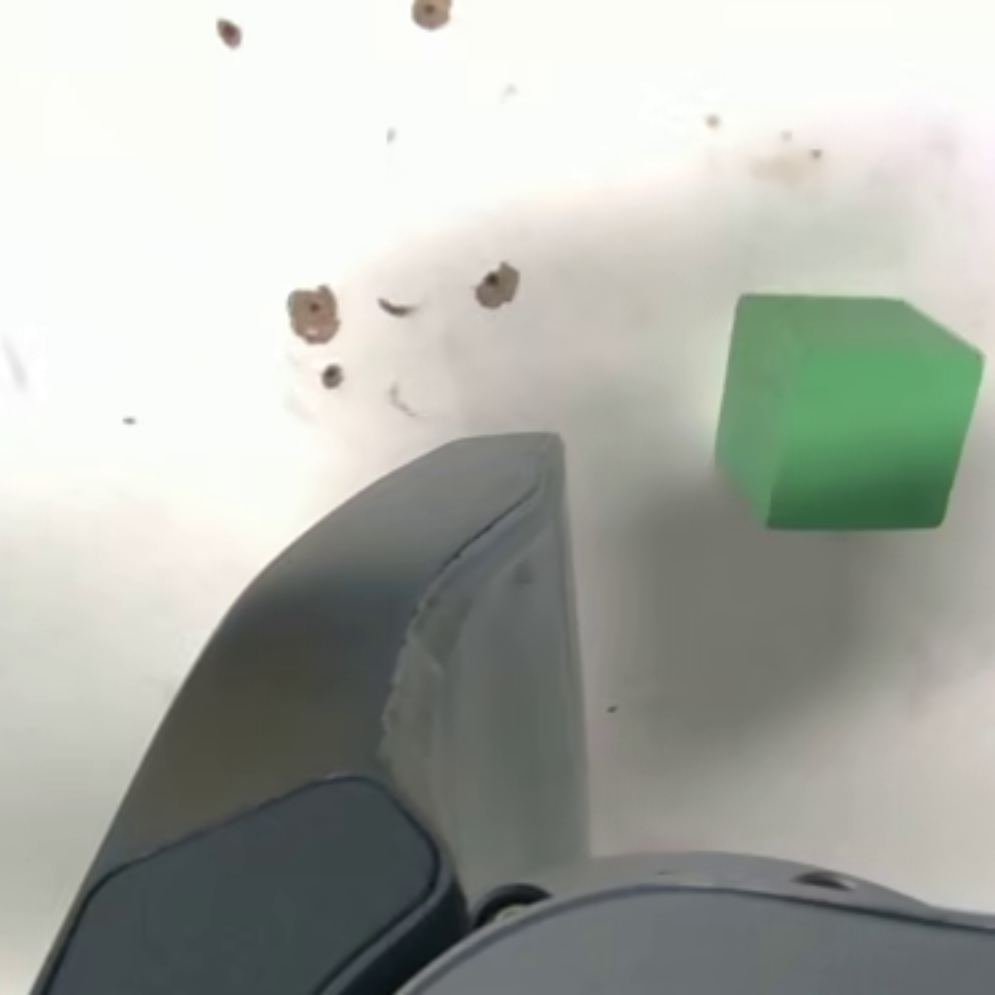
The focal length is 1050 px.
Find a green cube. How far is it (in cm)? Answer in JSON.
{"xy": [852, 393], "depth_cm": 20.4}
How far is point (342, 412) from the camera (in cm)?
23.5
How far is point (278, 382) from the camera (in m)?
0.230
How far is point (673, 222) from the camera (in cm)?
22.4
